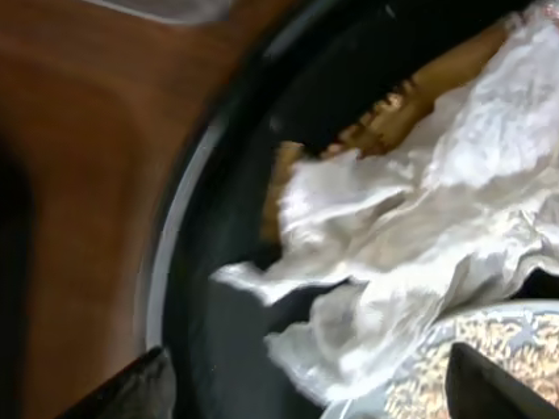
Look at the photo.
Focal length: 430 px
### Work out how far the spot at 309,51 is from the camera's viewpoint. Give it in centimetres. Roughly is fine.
About 16 centimetres from the camera.

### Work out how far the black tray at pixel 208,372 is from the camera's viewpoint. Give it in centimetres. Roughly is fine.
About 20 centimetres from the camera.

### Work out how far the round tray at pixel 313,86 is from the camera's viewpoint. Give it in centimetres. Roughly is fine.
About 16 centimetres from the camera.

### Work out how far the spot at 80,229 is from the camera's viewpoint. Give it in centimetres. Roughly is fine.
About 19 centimetres from the camera.

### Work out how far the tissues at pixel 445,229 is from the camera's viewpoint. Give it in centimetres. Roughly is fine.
About 13 centimetres from the camera.

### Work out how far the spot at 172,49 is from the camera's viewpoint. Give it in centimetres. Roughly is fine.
About 17 centimetres from the camera.

